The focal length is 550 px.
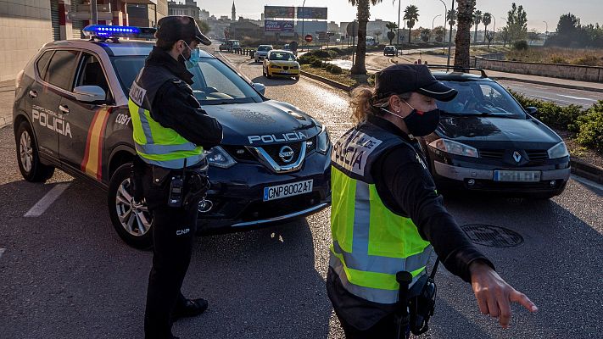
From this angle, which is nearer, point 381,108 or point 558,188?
point 381,108

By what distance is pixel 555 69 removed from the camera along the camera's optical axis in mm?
37531

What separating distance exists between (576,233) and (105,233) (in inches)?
185

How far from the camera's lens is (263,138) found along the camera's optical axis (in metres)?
4.61

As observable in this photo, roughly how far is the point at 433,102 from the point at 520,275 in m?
2.98

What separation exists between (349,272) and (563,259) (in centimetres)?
359

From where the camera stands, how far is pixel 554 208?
21.5 feet

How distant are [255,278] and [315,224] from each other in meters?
1.50

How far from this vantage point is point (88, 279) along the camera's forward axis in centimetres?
424

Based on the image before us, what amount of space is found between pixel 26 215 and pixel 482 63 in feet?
160

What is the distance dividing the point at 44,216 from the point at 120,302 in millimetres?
2257

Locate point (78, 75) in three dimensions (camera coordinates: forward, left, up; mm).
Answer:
(5672, 2304, 977)

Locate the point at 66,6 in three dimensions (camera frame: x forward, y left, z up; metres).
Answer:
(26.95, 11.53, 8.01)

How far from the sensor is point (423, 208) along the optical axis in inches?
69.2

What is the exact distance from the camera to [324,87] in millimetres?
24078

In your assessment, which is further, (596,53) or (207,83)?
(596,53)

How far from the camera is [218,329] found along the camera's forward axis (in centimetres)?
356

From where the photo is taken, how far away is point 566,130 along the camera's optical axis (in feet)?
36.6

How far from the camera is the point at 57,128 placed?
5793 mm

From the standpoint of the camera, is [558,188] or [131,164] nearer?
[131,164]

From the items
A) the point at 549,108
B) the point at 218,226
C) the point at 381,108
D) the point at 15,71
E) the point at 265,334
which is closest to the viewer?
the point at 381,108

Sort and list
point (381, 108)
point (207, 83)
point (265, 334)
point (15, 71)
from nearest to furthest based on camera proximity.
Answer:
point (381, 108)
point (265, 334)
point (207, 83)
point (15, 71)

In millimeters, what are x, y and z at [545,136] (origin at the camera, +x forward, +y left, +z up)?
(6645, -2956, 405)
